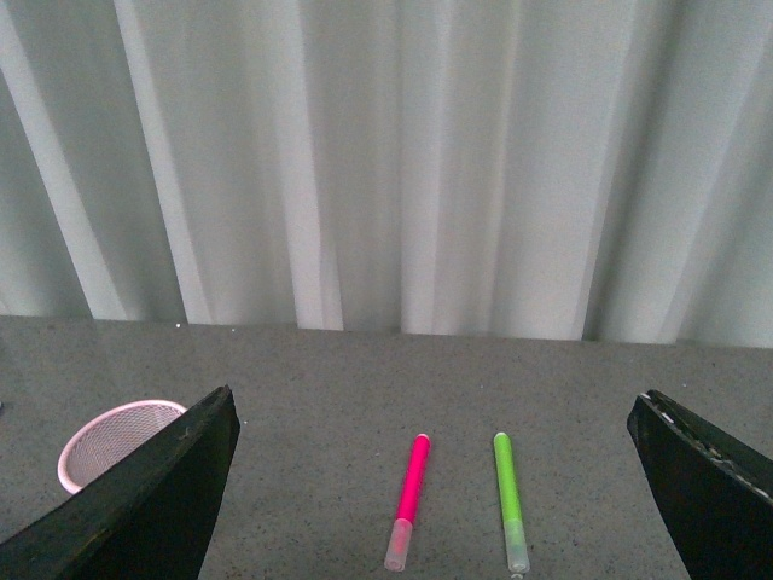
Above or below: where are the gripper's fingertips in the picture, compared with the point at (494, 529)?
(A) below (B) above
B
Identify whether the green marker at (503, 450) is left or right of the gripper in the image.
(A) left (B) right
B
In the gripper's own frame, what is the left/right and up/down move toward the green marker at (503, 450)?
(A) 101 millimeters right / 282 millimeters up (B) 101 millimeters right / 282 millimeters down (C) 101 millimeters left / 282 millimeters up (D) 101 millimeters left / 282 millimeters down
B
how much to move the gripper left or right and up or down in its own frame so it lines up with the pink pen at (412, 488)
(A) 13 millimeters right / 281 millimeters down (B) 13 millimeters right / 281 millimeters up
A
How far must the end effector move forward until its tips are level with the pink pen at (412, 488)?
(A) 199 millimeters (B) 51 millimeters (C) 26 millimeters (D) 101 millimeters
A
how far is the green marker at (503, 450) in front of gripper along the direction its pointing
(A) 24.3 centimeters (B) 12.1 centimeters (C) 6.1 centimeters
A
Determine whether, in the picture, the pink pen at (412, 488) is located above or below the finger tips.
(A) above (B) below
B
